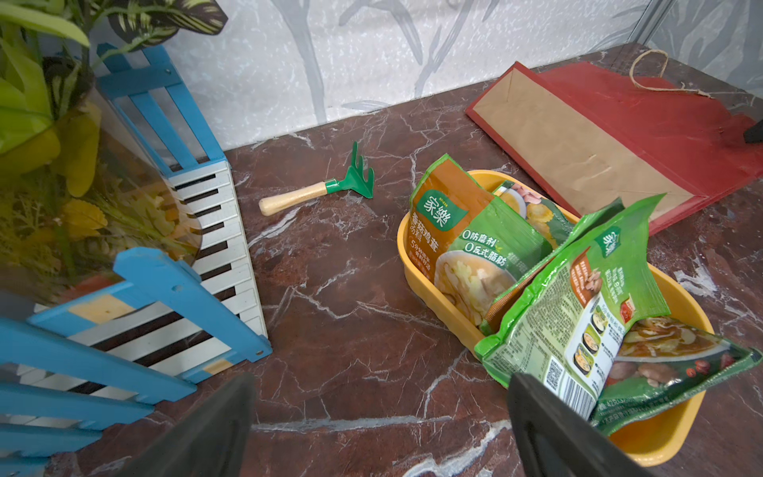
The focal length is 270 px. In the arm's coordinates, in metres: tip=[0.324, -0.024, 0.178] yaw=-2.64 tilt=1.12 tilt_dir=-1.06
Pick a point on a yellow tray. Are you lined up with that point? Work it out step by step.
Yellow tray: pixel (650, 439)
Going straight down, the gripper lands at: (386, 427)
Gap right in the image ~ 0.173 m
Gap up in the image ~ -0.011 m
Image right, in the arm's axes = (cos(yaw), sin(yaw)) = (cos(-2.64), sin(-2.64)) = (-0.877, -0.481)
Image up, in the arm's axes = (-sin(yaw), cos(yaw)) = (0.481, -0.877)
Move = gap right * image right + gap up * image up = 0.173 * (-0.877, -0.481) + (-0.011) * (0.481, -0.877) = (-0.157, -0.074) m
New position = tip + move = (0.324, -0.024) + (-0.157, -0.074) = (0.167, -0.098) m
Distance to move = sqrt((-0.157)**2 + (-0.074)**2) = 0.174 m
Lined up (within 0.02 m)? 0.174 >= 0.02, so no
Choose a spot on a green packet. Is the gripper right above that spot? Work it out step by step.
Green packet: pixel (674, 360)
Going straight down, the gripper lands at: (386, 427)
Gap right in the image ~ 0.205 m
Gap up in the image ~ 0.031 m
Image right, in the arm's axes = (cos(yaw), sin(yaw)) = (cos(-2.64), sin(-2.64)) = (-0.877, -0.481)
Image up, in the arm's axes = (-sin(yaw), cos(yaw)) = (0.481, -0.877)
Move = gap right * image right + gap up * image up = 0.205 * (-0.877, -0.481) + 0.031 * (0.481, -0.877) = (-0.165, -0.126) m
New position = tip + move = (0.324, -0.024) + (-0.165, -0.126) = (0.159, -0.150) m
Distance to move = sqrt((-0.165)**2 + (-0.126)**2) = 0.208 m
Lined up (within 0.02 m)? 0.208 >= 0.02, so no
